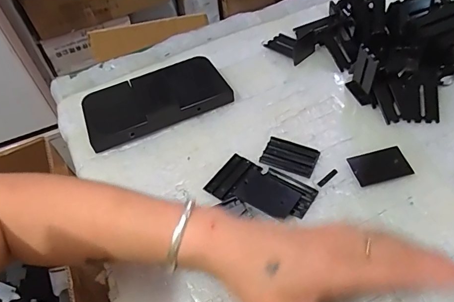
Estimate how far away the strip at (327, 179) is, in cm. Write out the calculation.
Edges: (318, 186), (336, 170)
Real span ≈ 2.5 cm
Apparent span = √((336 - 318)² + (186 - 170)²) = 24 px
Focal length ≈ 390 px
Depth = focal length × real span / apparent span = 390 × 2.5 / 24 = 40.6 cm
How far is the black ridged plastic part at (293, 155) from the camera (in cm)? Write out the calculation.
Edges: (264, 148), (315, 165)
Real span ≈ 5.6 cm
Apparent span = √((315 - 264)² + (165 - 148)²) = 54 px
Depth = focal length × real span / apparent span = 390 × 5.6 / 54 = 40.4 cm
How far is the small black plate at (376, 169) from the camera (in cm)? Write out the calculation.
Edges: (353, 173), (405, 159)
Real span ≈ 5.5 cm
Apparent span = √((405 - 353)² + (173 - 159)²) = 54 px
Depth = focal length × real span / apparent span = 390 × 5.5 / 54 = 39.7 cm
